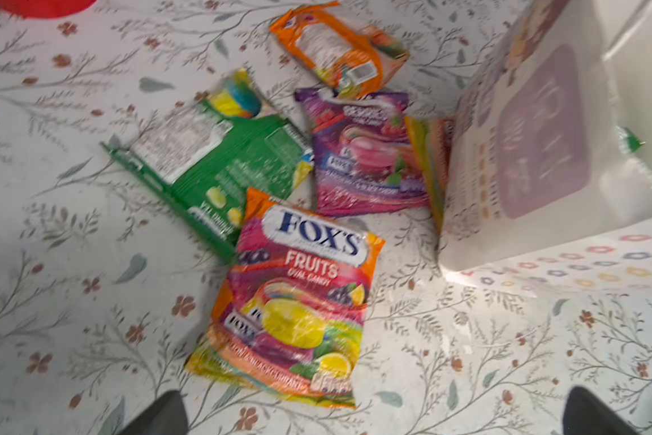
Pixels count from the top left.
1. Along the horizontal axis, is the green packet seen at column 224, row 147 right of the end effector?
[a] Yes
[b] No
b
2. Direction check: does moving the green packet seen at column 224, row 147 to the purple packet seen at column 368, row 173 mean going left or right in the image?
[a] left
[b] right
b
